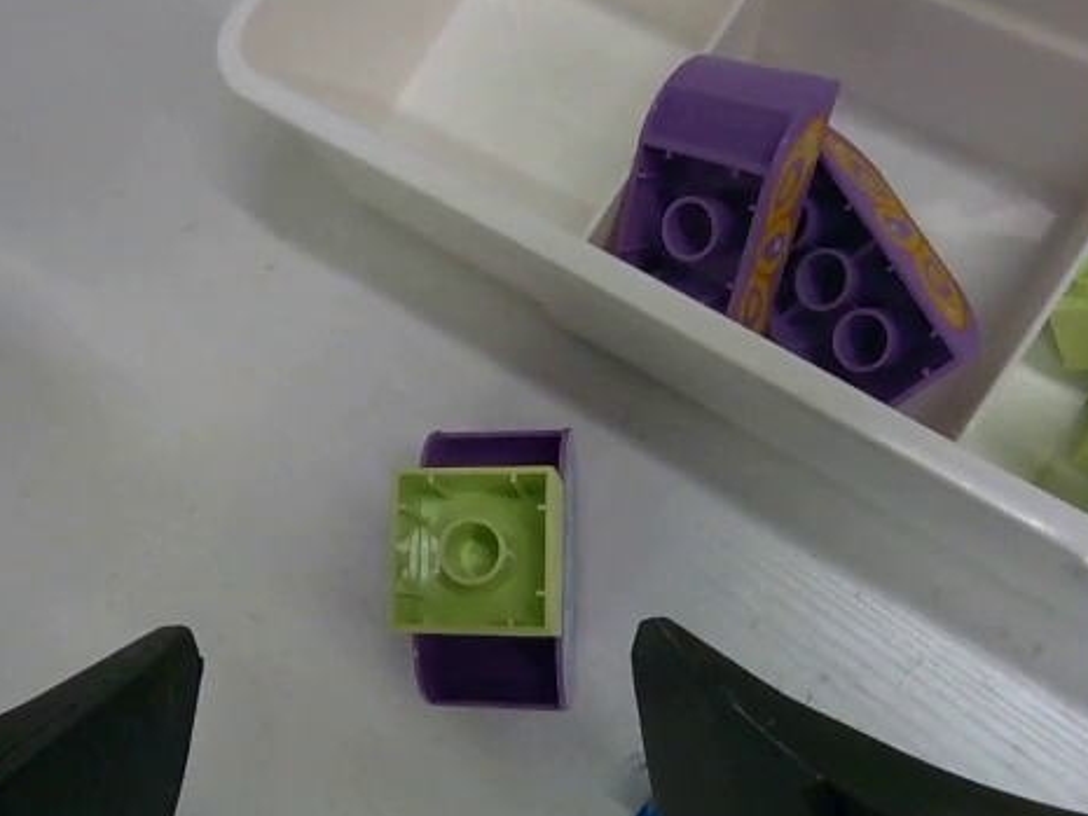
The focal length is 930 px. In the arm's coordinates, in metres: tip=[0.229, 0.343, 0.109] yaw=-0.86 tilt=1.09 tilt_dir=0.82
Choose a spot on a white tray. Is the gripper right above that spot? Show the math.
White tray: at (476, 94)
Spot straight below the gripper: (468, 658)
Error right in the image ≈ -0.001 m
Error up in the image ≈ 0.154 m
Image right, in the arm's axes = (cos(yaw), sin(yaw)) = (cos(-0.86), sin(-0.86)) = (0.652, -0.758)
Image up, in the arm's axes = (-sin(yaw), cos(yaw)) = (0.758, 0.652)
Move = error right × image right + error up × image up = -0.001 × (0.652, -0.758) + 0.154 × (0.758, 0.652) = (0.116, 0.101) m
New position = tip + move = (0.229, 0.343) + (0.116, 0.101) = (0.345, 0.444) m
Length of the move = √(0.116² + 0.101²) = 0.154 m
Lined up (within 0.02 m)? 0.154 ≥ 0.02, so no
